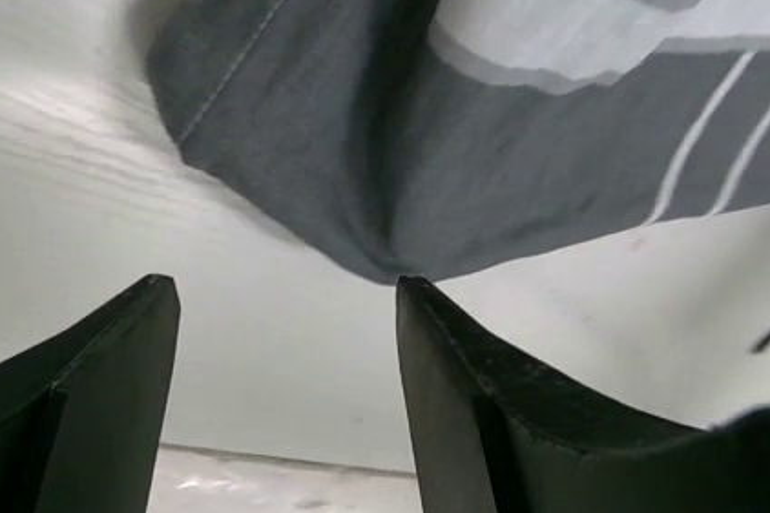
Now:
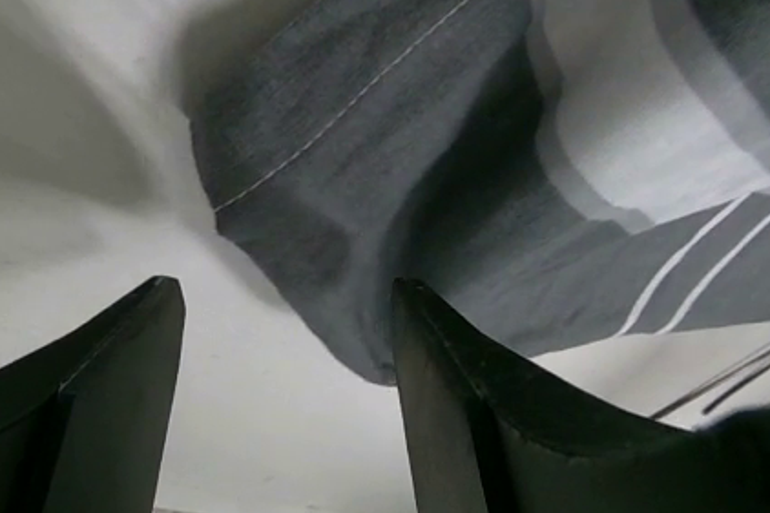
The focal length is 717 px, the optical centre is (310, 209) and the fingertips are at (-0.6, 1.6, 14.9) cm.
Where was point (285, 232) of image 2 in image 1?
[234, 150]
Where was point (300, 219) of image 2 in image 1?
[243, 138]
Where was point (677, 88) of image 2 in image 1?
out of view
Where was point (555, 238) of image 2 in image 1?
[472, 110]
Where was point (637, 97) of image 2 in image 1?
out of view
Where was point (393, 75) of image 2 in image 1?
[285, 8]
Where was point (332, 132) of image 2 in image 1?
[246, 63]
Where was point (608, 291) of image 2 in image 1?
[622, 173]
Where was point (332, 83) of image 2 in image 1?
[235, 25]
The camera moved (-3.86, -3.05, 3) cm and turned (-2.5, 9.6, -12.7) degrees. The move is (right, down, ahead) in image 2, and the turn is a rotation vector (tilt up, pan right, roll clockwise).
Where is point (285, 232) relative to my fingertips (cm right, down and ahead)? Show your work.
Same point in image 1: (234, 150)
Lens distortion: small
Without the rotation = (234, 150) rotated by (2.5, -9.6, 12.7) degrees = (129, 87)
Parallax in x = 129 - 285 = -156 px
Pixels from centre = 129 - 310 = -181 px
Depth = (focal length × move right - pixels from centre × move ahead) / parallax = (717 × (-3.86) - (-181) × 3) / (-156) = (-2767.62 - (-543)) / (-156) = -2224.62 / (-156) = 14.3 cm
Right of the camera = (x - centre x) × depth / focal length = (285 - 310) × 14.3 / 717 = -0.5 cm
Down from the camera = (y - centre y) × depth / focal length = (232 - 209) × 14.3 / 717 = 0.5 cm
From the fingertips = (right, down, depth) - fingertips = (-0.5, 0.5, 14.3) - (-0.6, 1.6, 14.9) = (0.1, -1.1, -0.6) cm
Is that point where the fingertips would close? maybe
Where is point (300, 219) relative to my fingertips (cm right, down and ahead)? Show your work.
Same point in image 1: (243, 138)
Lens distortion: small
Without the rotation = (243, 138) rotated by (2.5, -9.6, 12.7) degrees = (141, 77)
Parallax in x = 141 - 300 = -159 px
Pixels from centre = 141 - 310 = -169 px
Depth = (focal length × move right - pixels from centre × move ahead) / parallax = (717 × (-3.86) - (-169) × 3) / (-159) = (-2767.62 - (-507)) / (-159) = -2260.62 / (-159) = 14.2 cm
Right of the camera = (x - centre x) × depth / focal length = (300 - 310) × 14.2 / 717 = -0.2 cm
Down from the camera = (y - centre y) × depth / focal length = (219 - 209) × 14.2 / 717 = 0.2 cm
From the fingertips = (right, down, depth) - fingertips = (-0.2, 0.2, 14.2) - (-0.6, 1.6, 14.9) = (0.4, -1.4, -0.7) cm
Is that point where the fingertips would close? maybe
